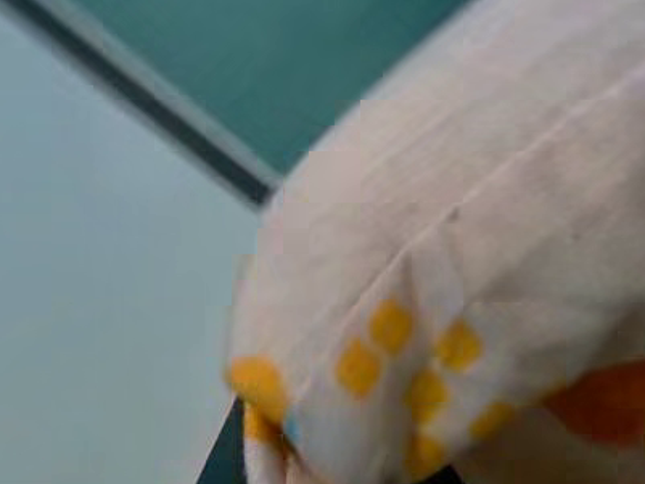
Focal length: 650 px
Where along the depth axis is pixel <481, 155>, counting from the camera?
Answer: about 7.3 centimetres
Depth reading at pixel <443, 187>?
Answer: about 7.2 centimetres
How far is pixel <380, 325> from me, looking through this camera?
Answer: about 6.7 centimetres
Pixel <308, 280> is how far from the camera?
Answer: about 7.3 centimetres
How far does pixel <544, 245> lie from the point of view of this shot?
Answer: about 6.9 centimetres
